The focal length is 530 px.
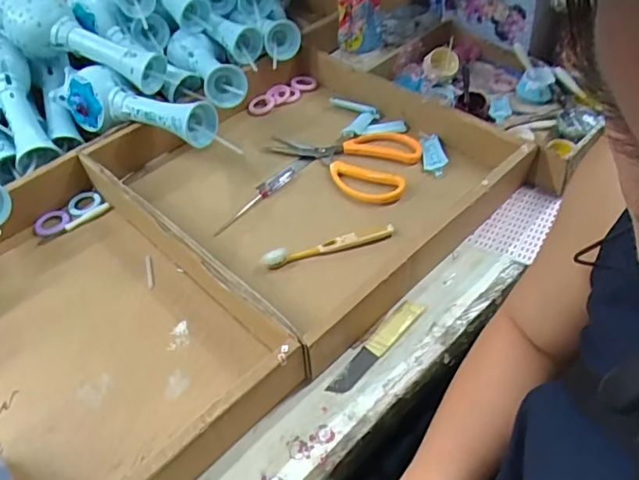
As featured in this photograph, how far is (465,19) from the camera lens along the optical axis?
779mm

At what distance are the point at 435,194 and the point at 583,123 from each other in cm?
21.7

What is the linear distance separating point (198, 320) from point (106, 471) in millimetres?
144

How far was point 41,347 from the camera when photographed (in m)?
0.481

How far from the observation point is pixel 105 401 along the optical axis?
1.459 ft

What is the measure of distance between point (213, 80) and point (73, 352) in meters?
0.337

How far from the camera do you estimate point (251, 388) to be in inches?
15.49

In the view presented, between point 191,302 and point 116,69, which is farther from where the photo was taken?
point 116,69

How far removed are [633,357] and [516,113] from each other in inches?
20.20

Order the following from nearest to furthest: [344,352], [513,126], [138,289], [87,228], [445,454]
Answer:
[445,454] < [344,352] < [138,289] < [87,228] < [513,126]

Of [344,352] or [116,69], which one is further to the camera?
[116,69]

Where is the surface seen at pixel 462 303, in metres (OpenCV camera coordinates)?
(0.135, 0.060, 0.499)

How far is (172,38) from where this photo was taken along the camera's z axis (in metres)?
0.713

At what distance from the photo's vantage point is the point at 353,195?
0.605 m

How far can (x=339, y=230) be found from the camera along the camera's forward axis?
0.552 metres

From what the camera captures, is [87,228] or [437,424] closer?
[437,424]

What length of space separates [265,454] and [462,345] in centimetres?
19.9

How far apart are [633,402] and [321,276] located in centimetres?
32.1

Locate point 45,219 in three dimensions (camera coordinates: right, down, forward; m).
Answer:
(-0.306, -0.023, 0.593)

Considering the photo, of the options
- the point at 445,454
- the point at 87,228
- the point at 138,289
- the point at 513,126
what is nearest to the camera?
the point at 445,454

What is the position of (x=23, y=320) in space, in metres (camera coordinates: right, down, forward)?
(-0.279, 0.076, 0.500)

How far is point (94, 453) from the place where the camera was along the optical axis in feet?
1.359

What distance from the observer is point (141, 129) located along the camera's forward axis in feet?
2.011
